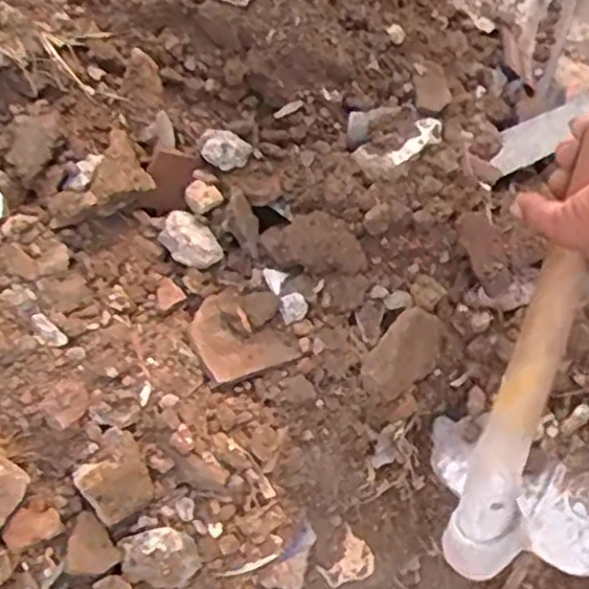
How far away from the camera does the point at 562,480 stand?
2.239 ft

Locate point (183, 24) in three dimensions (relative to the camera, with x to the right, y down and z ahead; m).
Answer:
(-0.104, -0.253, 0.735)

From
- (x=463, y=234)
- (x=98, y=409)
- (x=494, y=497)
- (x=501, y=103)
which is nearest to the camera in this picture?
(x=494, y=497)

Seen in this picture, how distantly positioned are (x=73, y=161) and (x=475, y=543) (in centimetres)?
47.5

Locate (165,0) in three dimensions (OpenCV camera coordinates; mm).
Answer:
(-118, -270, 722)

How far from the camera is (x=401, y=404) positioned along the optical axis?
0.77 metres

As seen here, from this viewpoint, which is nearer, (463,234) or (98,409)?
(98,409)

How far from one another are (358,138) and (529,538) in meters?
0.41

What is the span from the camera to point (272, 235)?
0.77 meters

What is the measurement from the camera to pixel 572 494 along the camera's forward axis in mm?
673

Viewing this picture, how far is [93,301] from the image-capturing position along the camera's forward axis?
2.338 ft

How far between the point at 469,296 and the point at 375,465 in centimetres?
19.4

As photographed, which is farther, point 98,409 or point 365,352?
point 365,352

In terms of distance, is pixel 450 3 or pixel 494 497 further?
pixel 450 3

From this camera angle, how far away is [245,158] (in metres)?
0.75

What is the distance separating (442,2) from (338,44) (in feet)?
0.66

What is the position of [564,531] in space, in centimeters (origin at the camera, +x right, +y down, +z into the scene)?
(23.0, 20.2, 65.3)

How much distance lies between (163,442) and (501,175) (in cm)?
43.6

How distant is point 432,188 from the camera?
78.6cm

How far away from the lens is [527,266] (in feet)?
2.57

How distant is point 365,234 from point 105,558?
380mm

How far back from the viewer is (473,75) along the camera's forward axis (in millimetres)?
858

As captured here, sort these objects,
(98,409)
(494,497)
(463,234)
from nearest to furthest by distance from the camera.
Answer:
(494,497) < (98,409) < (463,234)
